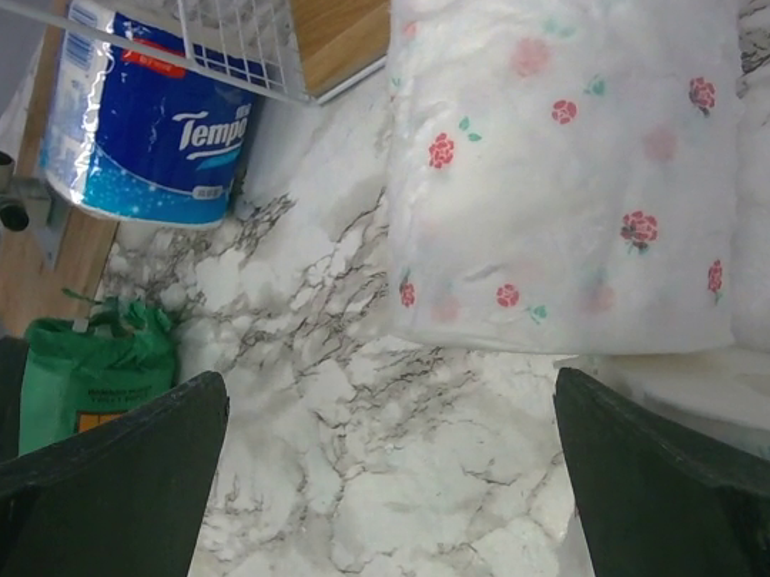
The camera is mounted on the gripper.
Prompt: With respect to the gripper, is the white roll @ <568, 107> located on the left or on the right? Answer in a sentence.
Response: Aligning the TCP with the white roll @ <568, 107> requires a shift to the right.

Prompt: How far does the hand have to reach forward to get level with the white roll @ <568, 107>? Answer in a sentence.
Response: The forward distance from the fingertips along the tool axis to the white roll @ <568, 107> is 0.044 metres.

